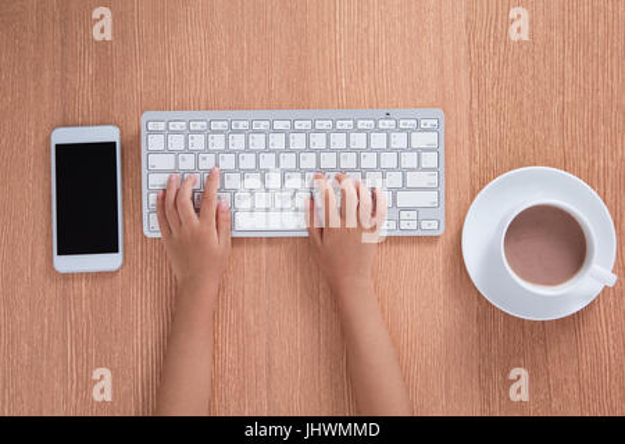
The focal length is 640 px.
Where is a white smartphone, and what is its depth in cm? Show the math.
Location: (86, 199)
Opposite edges: (85, 126), (88, 271)
Size in pixels = √((88 - 85)² + (271 - 126)²) = 145 px
Real size ≈ 13.8 cm
Depth = focal length · real size / size in pixels = 640 · 13.8 / 145 = 60.9 cm
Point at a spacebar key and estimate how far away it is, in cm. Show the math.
Location: (268, 221)
Opposite edges: (235, 221), (304, 221)
Size in pixels = 304 - 235 = 69 px
Real size ≈ 6.6 cm
Depth = focal length · real size / size in pixels = 640 · 6.6 / 69 = 61.2 cm
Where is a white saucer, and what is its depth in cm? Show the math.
Location: (497, 211)
Opposite edges: (507, 312), (556, 169)
Size in pixels = √((556 - 507)² + (312 - 169)²) = 151 px
Real size ≈ 14.0 cm
Depth = focal length · real size / size in pixels = 640 · 14.0 / 151 = 59.3 cm
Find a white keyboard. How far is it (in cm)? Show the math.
Location: (295, 158)
Opposite edges: (142, 158), (442, 167)
Size in pixels = √((442 - 142)² + (167 - 158)²) = 300 px
Real size ≈ 28.4 cm
Depth = focal length · real size / size in pixels = 640 · 28.4 / 300 = 60.6 cm
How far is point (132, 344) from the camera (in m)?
0.61
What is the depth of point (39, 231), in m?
0.62
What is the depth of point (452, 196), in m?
0.61
